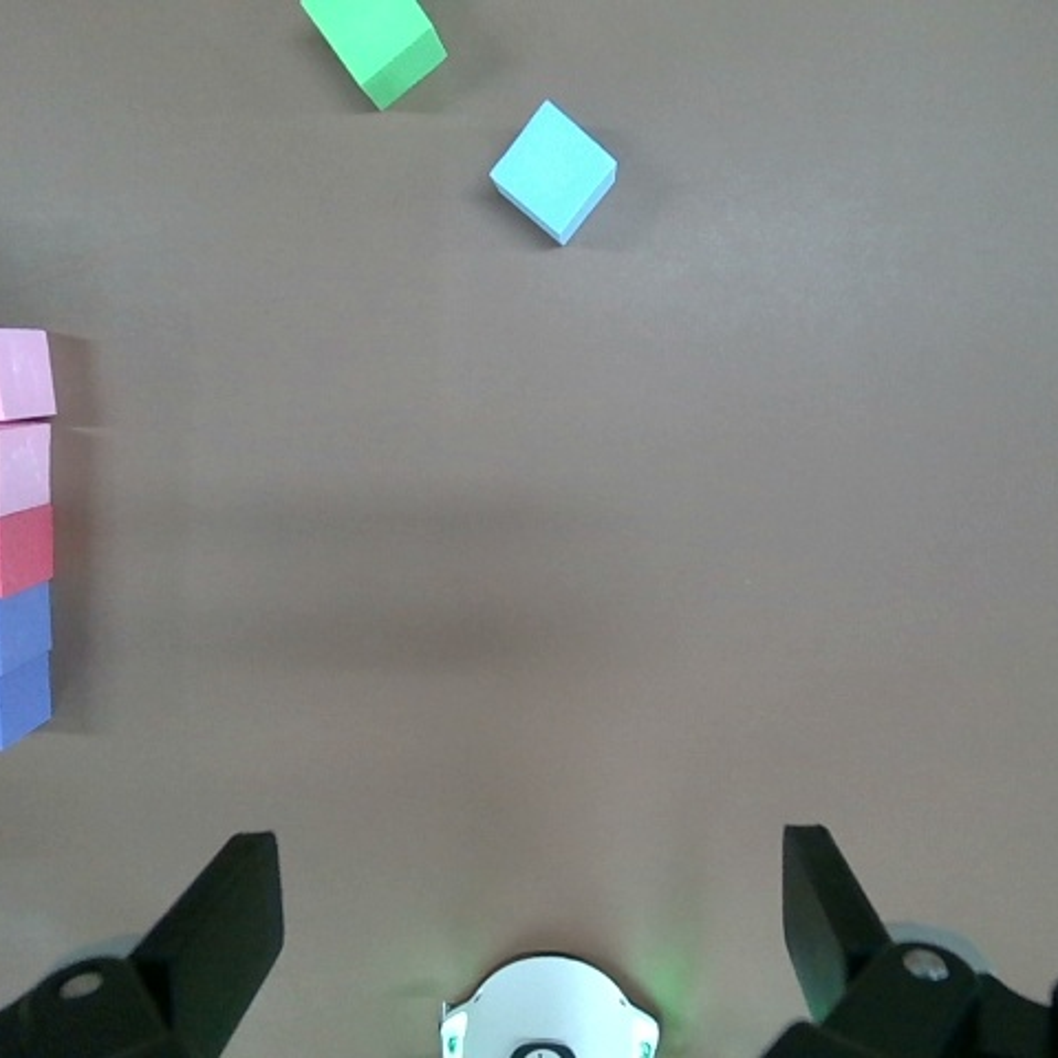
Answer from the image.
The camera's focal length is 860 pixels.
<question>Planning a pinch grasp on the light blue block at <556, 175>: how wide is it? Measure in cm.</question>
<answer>6.5 cm</answer>
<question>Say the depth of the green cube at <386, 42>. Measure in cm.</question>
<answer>53.4 cm</answer>
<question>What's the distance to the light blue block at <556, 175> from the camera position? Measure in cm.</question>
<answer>55.1 cm</answer>
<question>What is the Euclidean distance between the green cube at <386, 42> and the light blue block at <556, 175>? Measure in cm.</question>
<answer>13.3 cm</answer>
